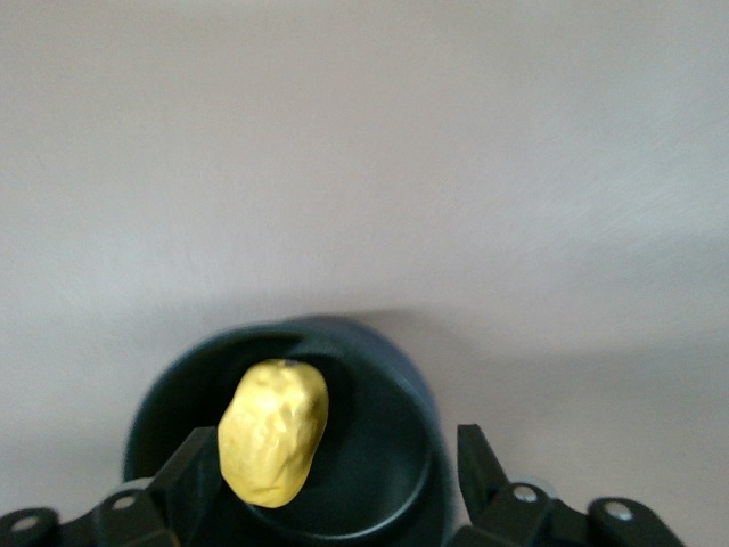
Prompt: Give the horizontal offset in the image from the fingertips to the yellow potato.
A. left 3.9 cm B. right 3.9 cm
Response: A

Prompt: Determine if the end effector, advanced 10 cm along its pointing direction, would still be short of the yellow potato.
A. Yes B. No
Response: B

